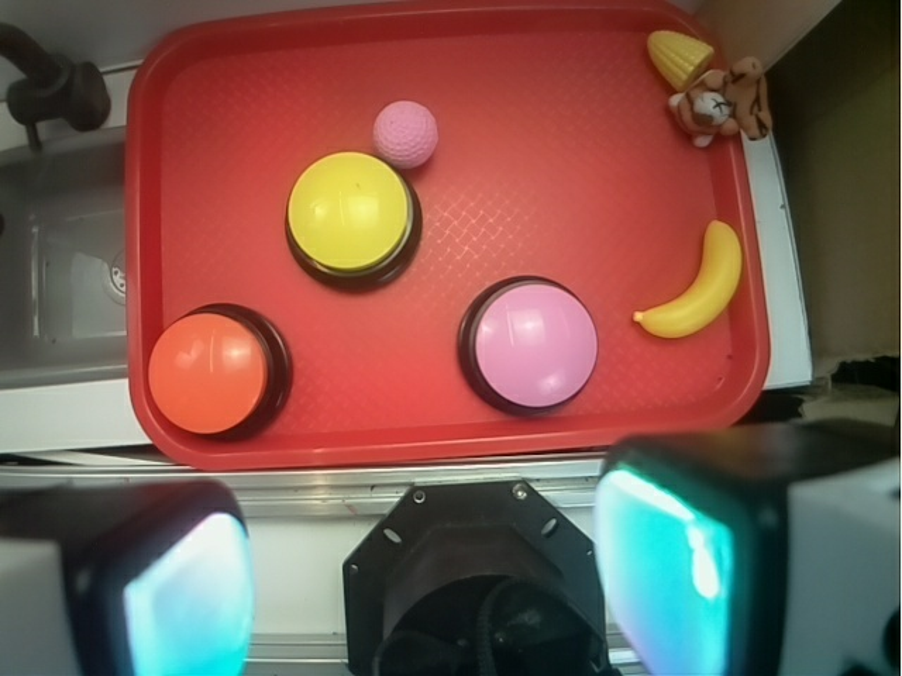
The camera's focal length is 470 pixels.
- Which sits further from the lens, the pink button at pixel (536, 342) or the red tray?
- the red tray
- How wide is the pink ball from the gripper's point of view (inches)?
- about 1.6 inches
- Tell me the width of the yellow button at pixel (351, 214) in the real world. (in inches)
- about 2.9 inches
- Work out how far the toy corn is from the camera's viewpoint. (in inches)
- about 11.5 inches
